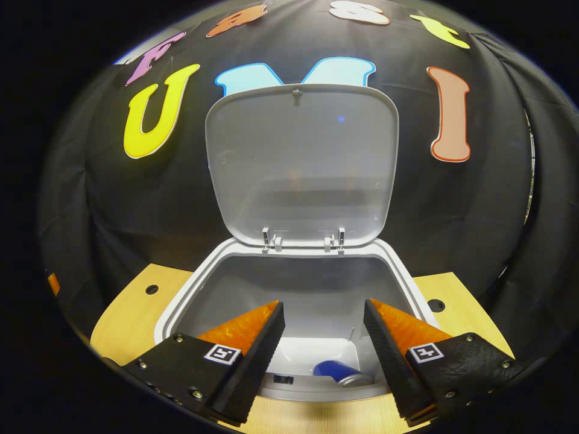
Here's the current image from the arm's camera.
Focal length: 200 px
From the viewpoint of this photo, the spot at pixel column 269, row 286 is 267 mm away.
The image puts the white garbage bin @ column 183, row 301 at a depth of 137 mm.
The spot at pixel column 223, row 134 lies at roughly 170 mm from the camera.
